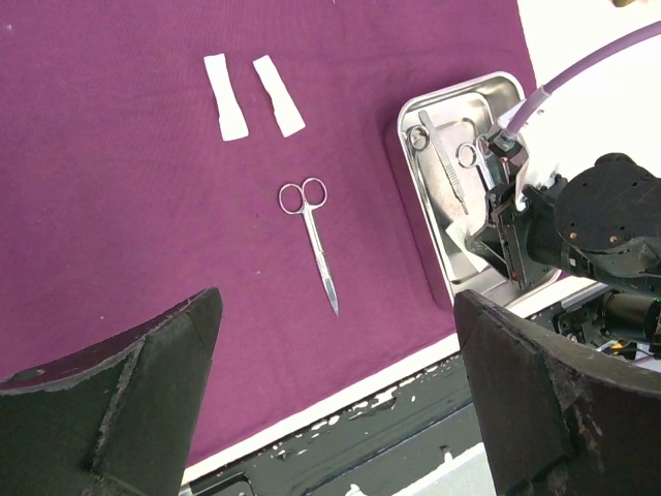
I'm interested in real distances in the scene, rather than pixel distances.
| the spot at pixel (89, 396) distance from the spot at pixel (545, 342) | 3.7 inches |
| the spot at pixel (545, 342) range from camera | 3.6 inches |
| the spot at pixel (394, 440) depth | 17.5 inches |
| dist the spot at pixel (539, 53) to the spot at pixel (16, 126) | 21.5 inches |
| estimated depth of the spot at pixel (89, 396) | 2.8 inches |
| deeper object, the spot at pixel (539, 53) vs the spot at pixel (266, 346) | the spot at pixel (539, 53) |
